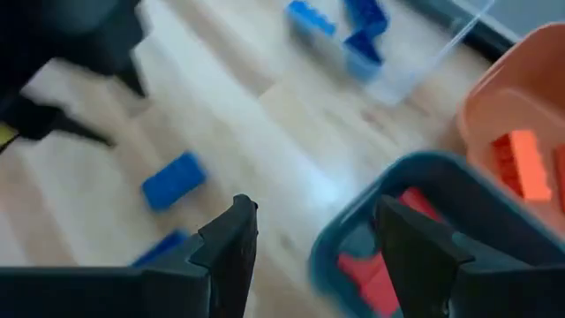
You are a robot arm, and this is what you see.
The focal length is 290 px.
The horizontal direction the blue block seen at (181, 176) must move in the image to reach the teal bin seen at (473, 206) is right.
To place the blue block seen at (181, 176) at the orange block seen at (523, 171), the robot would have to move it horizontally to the right in the image.
